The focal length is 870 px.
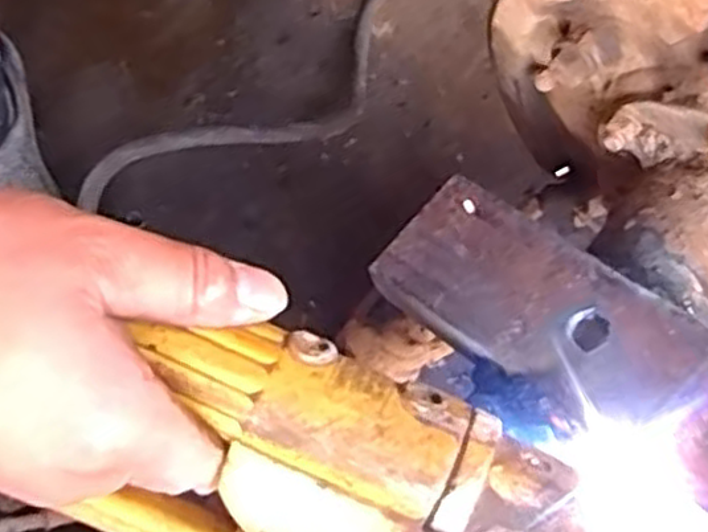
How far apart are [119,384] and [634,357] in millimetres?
200

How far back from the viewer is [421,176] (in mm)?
617

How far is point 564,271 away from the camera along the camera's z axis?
1.234 feet

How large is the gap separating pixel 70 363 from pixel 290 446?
0.07m

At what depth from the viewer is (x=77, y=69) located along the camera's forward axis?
681mm

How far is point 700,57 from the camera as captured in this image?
0.36 metres

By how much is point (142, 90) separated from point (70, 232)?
1.442 feet

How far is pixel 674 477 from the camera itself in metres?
0.33

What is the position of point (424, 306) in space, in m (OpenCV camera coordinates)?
(0.032, 0.017, 0.391)

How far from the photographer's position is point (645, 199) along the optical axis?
39.4 centimetres

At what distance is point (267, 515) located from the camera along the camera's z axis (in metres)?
0.29

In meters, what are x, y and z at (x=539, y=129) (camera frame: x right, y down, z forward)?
(0.111, -0.082, 0.505)

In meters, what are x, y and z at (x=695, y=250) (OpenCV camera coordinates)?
(0.150, -0.007, 0.369)

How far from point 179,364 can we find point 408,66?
1.369 feet

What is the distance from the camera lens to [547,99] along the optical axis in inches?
18.93

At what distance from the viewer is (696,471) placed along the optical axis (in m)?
0.32
